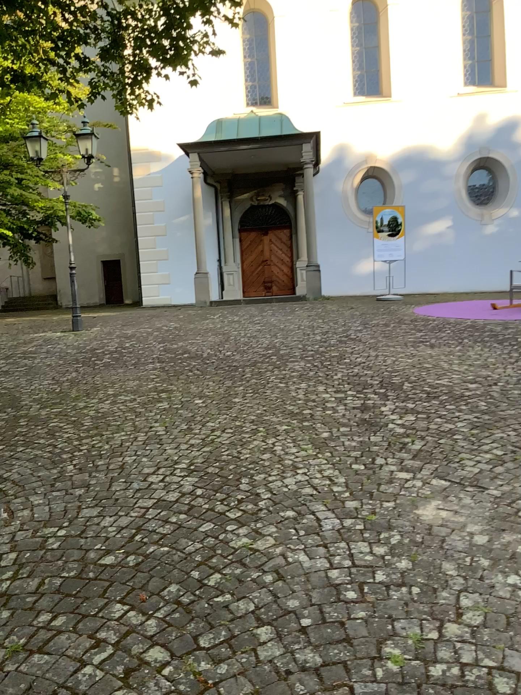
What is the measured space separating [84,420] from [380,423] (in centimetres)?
228

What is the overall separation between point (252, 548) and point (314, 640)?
623 mm

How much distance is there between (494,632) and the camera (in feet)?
6.10

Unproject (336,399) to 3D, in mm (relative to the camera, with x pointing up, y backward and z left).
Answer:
(-481, -4727, -627)

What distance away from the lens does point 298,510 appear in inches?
110

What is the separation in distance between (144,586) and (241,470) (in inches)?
47.2

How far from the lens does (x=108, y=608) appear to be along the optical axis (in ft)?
6.93

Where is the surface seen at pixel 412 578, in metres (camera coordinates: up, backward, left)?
(-0.89, -2.17, -0.57)

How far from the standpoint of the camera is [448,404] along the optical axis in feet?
14.3

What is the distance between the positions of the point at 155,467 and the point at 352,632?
6.08 feet

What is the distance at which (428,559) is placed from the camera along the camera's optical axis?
2.30m

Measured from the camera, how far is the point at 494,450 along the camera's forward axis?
3418 mm

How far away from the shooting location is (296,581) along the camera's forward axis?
2.19 m

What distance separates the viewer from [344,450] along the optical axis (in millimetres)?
3588

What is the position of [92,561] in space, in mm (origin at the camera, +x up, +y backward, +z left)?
(-928, -2428, 698)

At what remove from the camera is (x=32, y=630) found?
6.64ft

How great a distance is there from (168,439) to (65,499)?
40.0 inches
